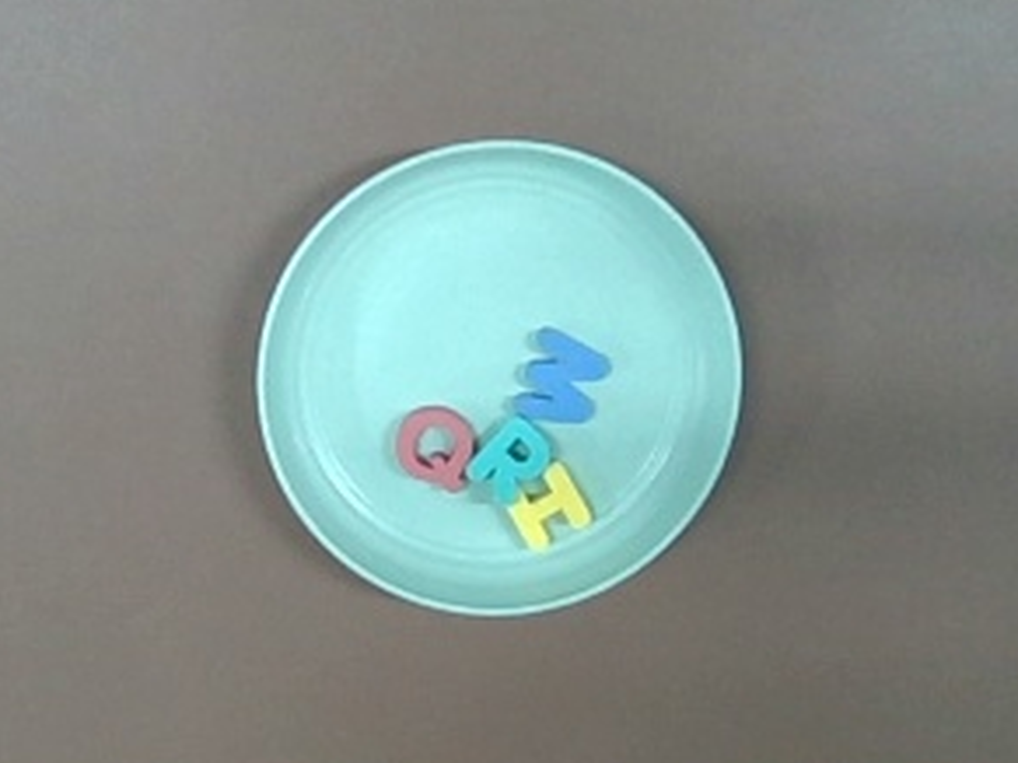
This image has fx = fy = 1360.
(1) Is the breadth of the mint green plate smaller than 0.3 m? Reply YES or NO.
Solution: YES
